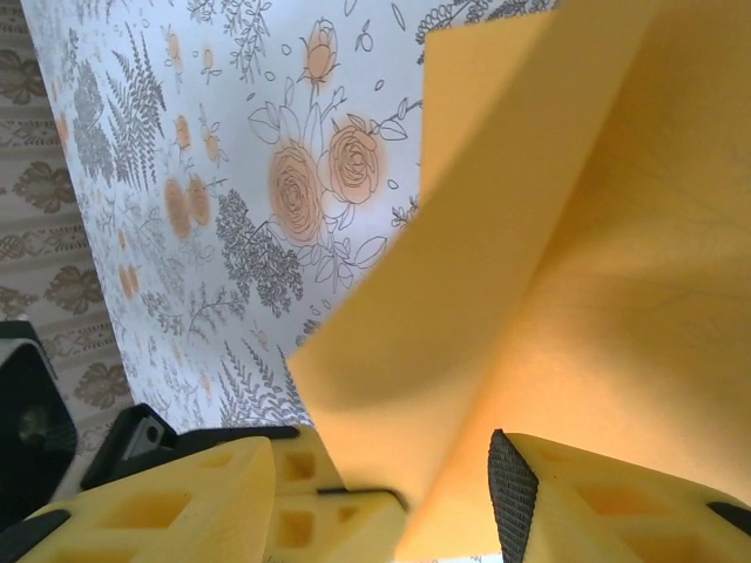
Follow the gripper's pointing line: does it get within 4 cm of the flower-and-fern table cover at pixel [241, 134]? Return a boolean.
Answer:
false
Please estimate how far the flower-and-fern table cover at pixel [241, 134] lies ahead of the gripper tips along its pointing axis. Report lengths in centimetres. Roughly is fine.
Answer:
Estimated 15 cm.
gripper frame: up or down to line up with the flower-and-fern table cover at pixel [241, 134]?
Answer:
You'd move up.
